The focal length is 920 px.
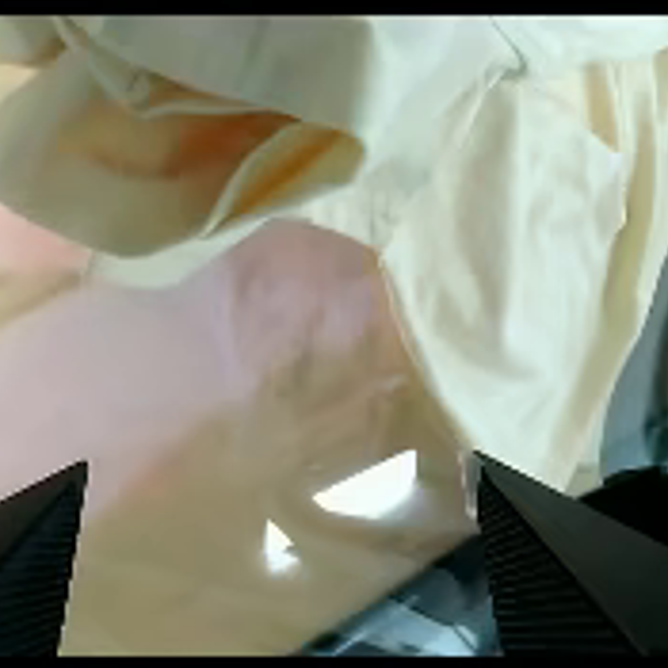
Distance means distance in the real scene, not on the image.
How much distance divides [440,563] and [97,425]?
31.0 cm

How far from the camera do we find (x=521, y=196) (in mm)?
448

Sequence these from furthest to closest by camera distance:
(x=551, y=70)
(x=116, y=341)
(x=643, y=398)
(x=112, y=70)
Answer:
1. (x=643, y=398)
2. (x=551, y=70)
3. (x=116, y=341)
4. (x=112, y=70)

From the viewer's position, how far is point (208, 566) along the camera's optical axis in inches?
15.40

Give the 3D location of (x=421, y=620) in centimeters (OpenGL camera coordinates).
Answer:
(5.2, -17.1, -54.7)

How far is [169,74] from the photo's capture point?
21.3 cm

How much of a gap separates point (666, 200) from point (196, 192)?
0.449m

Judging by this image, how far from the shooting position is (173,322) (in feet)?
1.118

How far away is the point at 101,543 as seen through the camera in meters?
0.340

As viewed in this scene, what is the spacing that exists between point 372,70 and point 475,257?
0.243 m

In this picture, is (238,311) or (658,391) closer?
(238,311)

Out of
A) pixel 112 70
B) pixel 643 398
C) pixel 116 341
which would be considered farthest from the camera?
pixel 643 398

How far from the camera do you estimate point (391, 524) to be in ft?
1.676

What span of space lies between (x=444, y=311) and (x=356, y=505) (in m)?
0.115

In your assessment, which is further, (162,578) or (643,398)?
(643,398)

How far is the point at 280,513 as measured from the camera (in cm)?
42.0

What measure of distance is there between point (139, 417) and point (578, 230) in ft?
0.966

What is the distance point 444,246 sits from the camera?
415mm

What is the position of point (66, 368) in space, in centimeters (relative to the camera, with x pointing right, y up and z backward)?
(-9.1, -1.2, -30.8)

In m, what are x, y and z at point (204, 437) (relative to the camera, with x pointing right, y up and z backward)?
(-0.052, -0.042, -0.367)

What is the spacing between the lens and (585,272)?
1.816 feet

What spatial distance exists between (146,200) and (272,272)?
131mm
